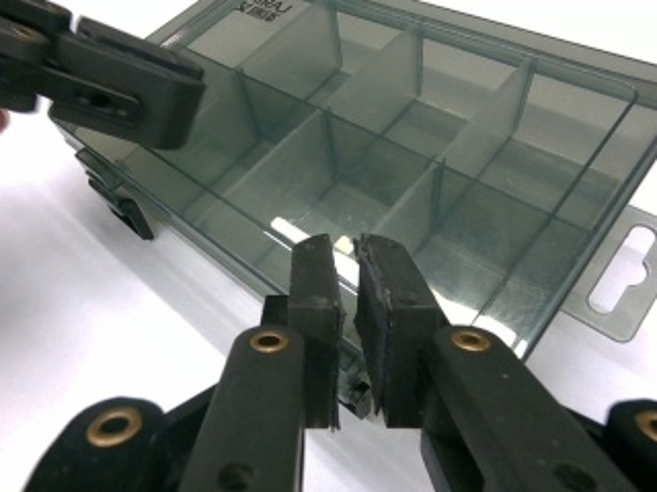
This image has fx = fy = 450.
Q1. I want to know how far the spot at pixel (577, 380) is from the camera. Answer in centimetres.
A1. 14.2

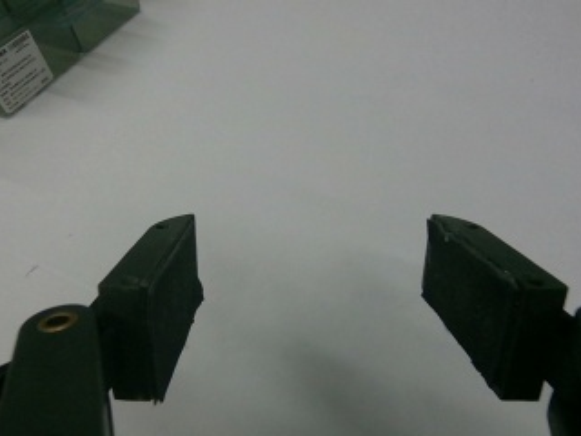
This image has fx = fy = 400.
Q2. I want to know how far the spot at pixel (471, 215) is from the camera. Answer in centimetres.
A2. 17.2

